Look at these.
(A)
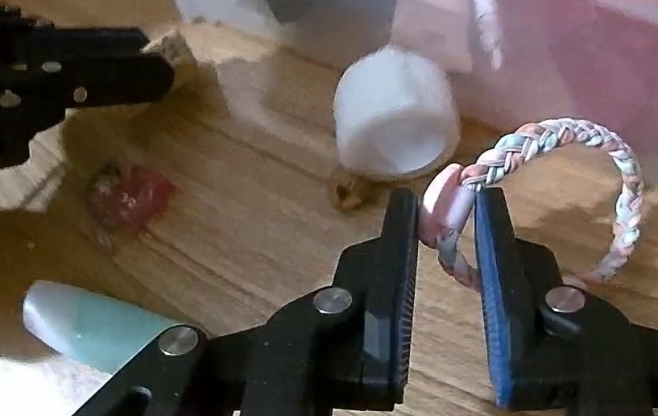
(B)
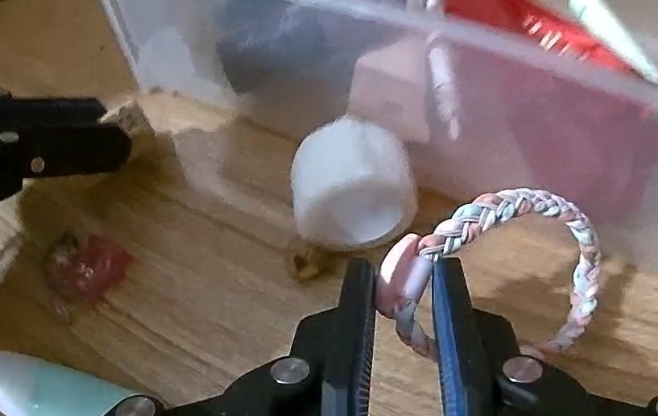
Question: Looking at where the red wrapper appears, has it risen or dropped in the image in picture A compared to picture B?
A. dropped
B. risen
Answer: B. risen

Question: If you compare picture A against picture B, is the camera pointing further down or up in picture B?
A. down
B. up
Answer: B. up

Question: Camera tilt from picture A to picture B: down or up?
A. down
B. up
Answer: B. up

